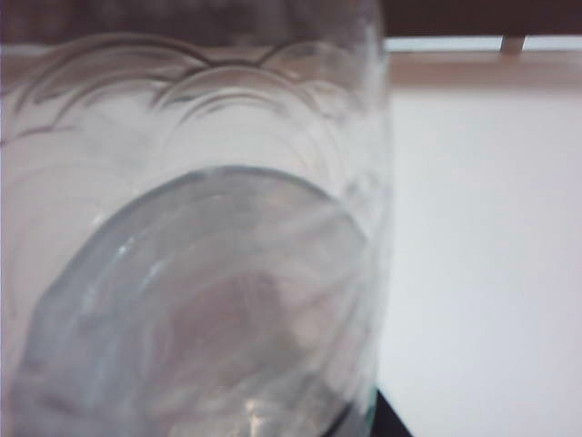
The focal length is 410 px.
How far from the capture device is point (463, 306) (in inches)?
9.45

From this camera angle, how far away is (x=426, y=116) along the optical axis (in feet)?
1.320

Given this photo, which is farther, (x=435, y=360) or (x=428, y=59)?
(x=428, y=59)

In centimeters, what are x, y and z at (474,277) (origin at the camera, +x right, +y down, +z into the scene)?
(10.9, 3.7, 25.5)

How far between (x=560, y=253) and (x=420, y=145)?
14.8 cm

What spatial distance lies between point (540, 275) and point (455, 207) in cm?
7.4

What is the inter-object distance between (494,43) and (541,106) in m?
0.146

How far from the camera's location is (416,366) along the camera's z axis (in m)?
0.216

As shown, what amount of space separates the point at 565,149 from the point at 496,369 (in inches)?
8.67

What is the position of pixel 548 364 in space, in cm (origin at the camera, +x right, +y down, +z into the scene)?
(12.7, 7.4, 20.9)

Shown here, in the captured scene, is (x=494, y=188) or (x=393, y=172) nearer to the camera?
(x=494, y=188)

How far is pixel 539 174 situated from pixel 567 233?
0.065 metres

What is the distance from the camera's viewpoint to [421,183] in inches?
12.87

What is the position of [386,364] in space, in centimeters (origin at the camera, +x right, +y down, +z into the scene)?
(4.7, 7.8, 21.8)

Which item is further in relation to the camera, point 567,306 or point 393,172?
point 393,172

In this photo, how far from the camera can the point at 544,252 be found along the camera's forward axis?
0.263 meters

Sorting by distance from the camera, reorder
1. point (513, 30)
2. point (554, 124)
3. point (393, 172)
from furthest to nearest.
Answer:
point (513, 30) > point (554, 124) > point (393, 172)

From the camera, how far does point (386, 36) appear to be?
19.81 inches

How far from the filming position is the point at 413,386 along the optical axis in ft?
0.683

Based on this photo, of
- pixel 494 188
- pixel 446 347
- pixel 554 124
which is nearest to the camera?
pixel 446 347

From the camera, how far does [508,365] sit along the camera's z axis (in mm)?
212

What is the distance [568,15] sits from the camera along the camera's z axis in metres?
0.438

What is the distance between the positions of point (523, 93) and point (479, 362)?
0.312 metres
